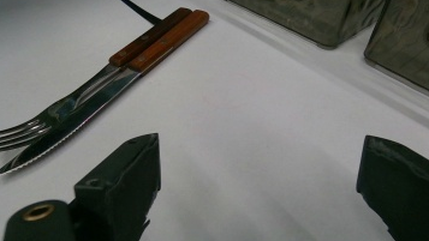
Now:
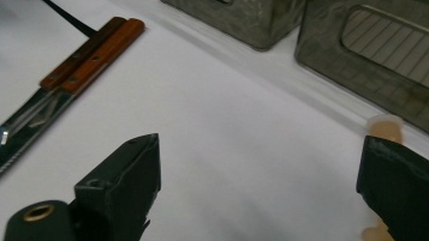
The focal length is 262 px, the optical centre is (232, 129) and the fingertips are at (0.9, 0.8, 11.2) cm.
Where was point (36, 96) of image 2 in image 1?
[105, 70]
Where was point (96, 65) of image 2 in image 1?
[164, 47]
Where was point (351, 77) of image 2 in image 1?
out of view
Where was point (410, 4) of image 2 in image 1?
out of view
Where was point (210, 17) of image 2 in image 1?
[276, 14]
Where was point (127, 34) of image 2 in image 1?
[193, 23]
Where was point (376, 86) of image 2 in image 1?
out of view
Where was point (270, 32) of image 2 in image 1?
[341, 30]
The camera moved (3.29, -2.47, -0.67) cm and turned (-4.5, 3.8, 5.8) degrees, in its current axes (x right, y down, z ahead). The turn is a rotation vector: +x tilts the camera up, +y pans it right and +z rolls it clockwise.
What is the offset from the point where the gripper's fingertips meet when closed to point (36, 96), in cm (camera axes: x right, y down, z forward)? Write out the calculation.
Same point in image 1: (105, 70)
Lens distortion: small
Without the rotation = (105, 70) rotated by (4.5, -3.8, -5.8) degrees = (73, 60)
Shift in x = 73 - 36 = 37 px
Pixels from centre = 73 - 232 = -159 px
Depth = (focal length * move right - pixels from centre * move ahead) / shift = (262 * 3.29 - (-159) * (-0.67)) / 37 = (861.98 - 106.53) / 37 = 755.45 / 37 = 20.4 cm
Right of the camera = (x - centre x) * depth / focal length = (36 - 232) * 20.4 / 262 = -15.3 cm
Down from the camera = (y - centre y) * depth / focal length = (96 - 129) * 20.4 / 262 = -2.6 cm
From the fingertips = (right, down, depth) - fingertips = (-15.3, -2.6, 20.4) - (0.9, 0.8, 11.2) = (-16.2, -3.4, 9.2) cm
Would the fingertips close on that exact spot? no
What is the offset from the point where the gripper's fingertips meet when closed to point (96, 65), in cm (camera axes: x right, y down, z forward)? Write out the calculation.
Same point in image 1: (164, 47)
Lens distortion: small
Without the rotation = (164, 47) rotated by (4.5, -3.8, -5.8) degrees = (133, 30)
Shift in x = 133 - 96 = 37 px
Pixels from centre = 133 - 232 = -99 px
Depth = (focal length * move right - pixels from centre * move ahead) / shift = (262 * 3.29 - (-99) * (-0.67)) / 37 = (861.98 - 66.33) / 37 = 795.65 / 37 = 21.5 cm
Right of the camera = (x - centre x) * depth / focal length = (96 - 232) * 21.5 / 262 = -11.2 cm
Down from the camera = (y - centre y) * depth / focal length = (65 - 129) * 21.5 / 262 = -5.3 cm
From the fingertips = (right, down, depth) - fingertips = (-11.2, -5.3, 21.5) - (0.9, 0.8, 11.2) = (-12.1, -6.1, 10.3) cm
Would the fingertips close on that exact spot? no
